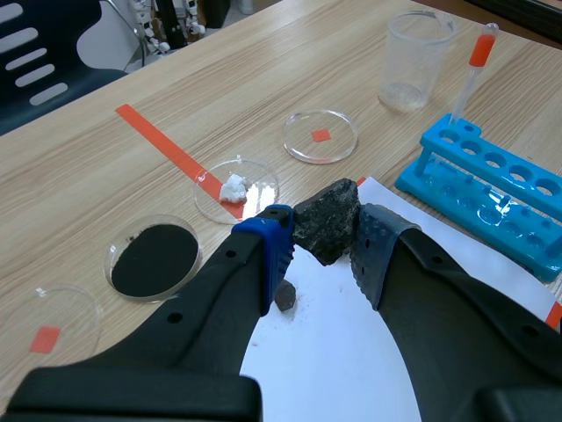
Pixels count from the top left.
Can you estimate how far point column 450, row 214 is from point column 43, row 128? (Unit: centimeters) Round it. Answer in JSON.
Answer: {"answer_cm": 50}
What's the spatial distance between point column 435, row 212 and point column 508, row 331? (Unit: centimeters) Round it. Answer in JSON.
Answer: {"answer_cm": 30}
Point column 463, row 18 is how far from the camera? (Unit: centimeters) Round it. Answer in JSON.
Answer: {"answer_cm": 57}
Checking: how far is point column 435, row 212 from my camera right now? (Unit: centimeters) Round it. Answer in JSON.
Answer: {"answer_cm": 35}
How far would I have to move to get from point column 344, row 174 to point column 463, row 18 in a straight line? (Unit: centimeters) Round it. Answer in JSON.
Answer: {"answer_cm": 41}
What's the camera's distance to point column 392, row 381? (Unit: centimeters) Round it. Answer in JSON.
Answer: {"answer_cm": 26}
